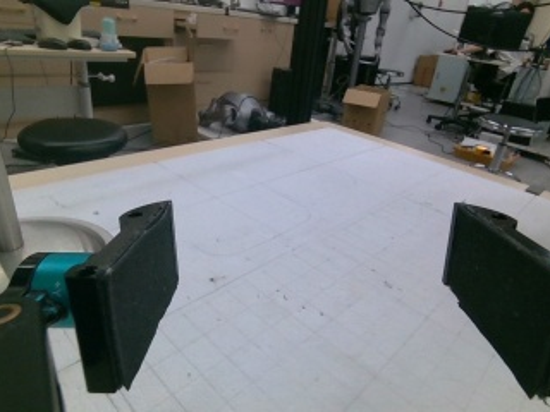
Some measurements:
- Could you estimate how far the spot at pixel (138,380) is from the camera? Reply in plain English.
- Somewhere near 0.21 meters.
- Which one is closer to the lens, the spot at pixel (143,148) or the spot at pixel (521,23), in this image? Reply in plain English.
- Closer: the spot at pixel (143,148)
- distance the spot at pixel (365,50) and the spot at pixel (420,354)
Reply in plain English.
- About 4.41 meters apart.
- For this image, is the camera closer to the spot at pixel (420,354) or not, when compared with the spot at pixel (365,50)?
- yes
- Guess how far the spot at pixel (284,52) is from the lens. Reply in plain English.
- Close to 3.49 meters.
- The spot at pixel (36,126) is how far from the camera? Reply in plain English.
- The camera is 1.22 meters from the spot at pixel (36,126).
